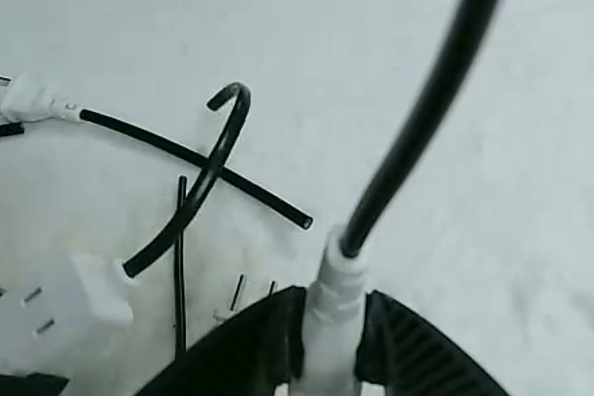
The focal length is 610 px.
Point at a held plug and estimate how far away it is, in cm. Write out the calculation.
Pixel: (325, 360)
Endpoints: (303, 314), (363, 324)
Size in pixels = sqrt((363 - 303)^2 + (324 - 314)^2) = 61 px
Actual size ≈ 1.3 cm
Distance = focal length * actual size / size in pixels = 610 * 1.3 / 61 = 13.0 cm
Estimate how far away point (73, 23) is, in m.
0.32
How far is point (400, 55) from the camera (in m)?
0.28
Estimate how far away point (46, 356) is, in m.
0.17
